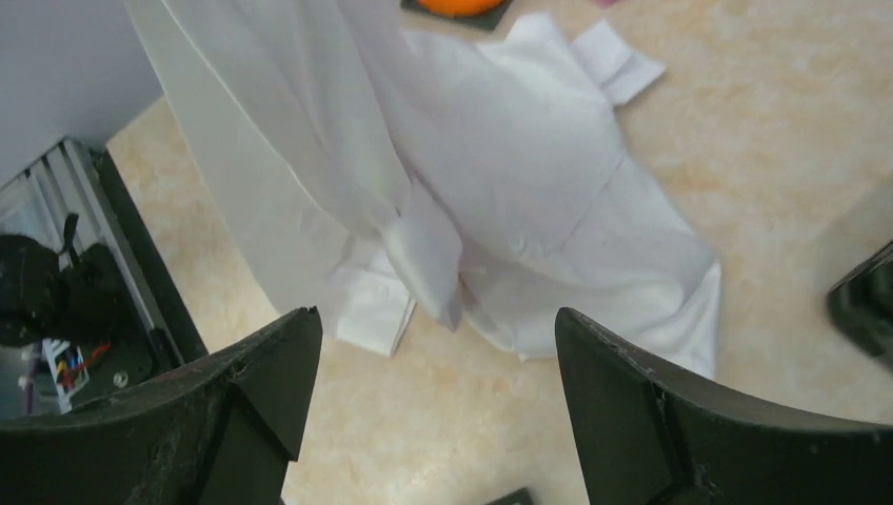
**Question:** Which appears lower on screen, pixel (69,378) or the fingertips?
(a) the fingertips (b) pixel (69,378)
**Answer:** b

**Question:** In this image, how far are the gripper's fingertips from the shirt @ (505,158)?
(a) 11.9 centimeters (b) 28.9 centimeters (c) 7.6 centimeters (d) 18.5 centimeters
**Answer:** b

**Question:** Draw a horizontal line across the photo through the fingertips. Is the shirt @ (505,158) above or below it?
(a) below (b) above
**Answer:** b

